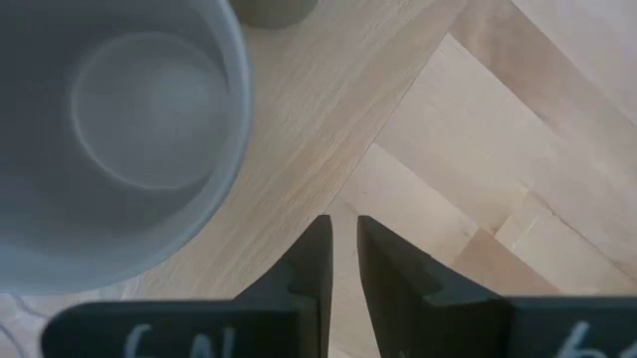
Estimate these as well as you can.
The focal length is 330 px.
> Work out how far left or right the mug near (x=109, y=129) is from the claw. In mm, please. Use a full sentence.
I need to move sideways to line up with the mug near (x=109, y=129), and the move is 118 millimetres to the left.
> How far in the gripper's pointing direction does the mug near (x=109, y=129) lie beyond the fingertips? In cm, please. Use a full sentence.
The remaining forward travel before the fingers are even with the mug near (x=109, y=129) is 6.8 centimetres.
